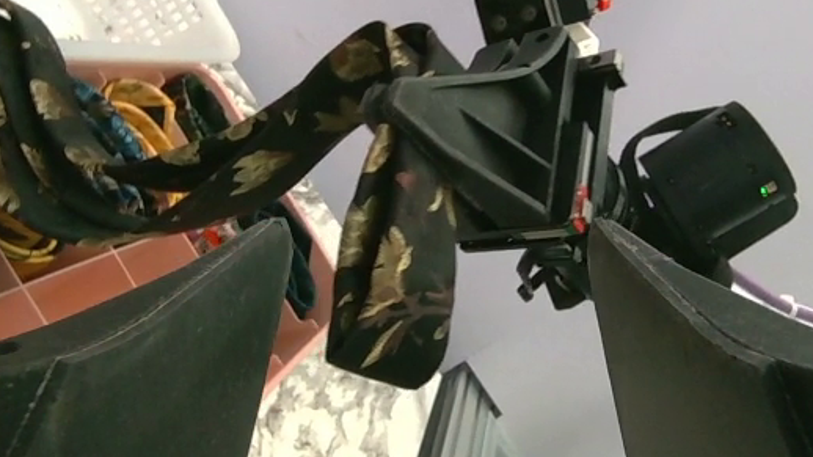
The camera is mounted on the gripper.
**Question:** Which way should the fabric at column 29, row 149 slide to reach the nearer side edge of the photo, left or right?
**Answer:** left

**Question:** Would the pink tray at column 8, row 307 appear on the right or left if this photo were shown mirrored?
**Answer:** right

